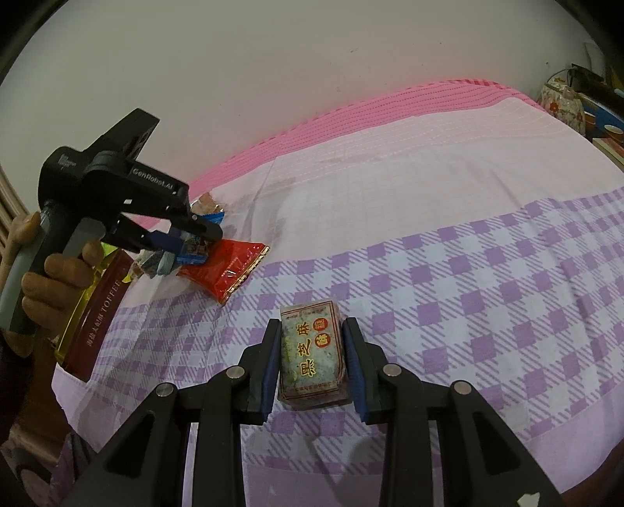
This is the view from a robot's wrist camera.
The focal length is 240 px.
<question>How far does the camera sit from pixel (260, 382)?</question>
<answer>7.5 cm</answer>
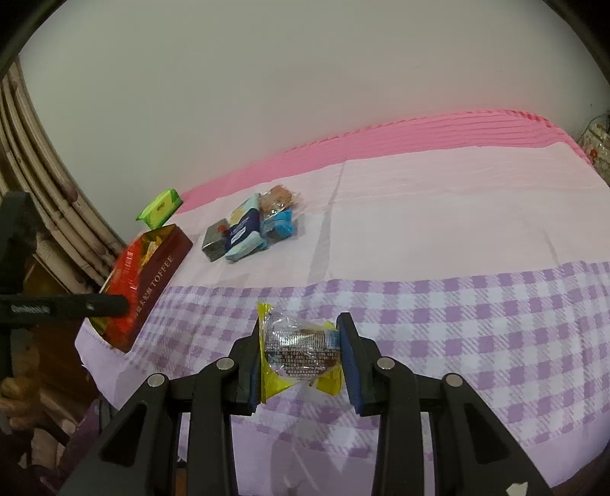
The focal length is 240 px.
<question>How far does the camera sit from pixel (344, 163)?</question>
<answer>36.9 cm</answer>
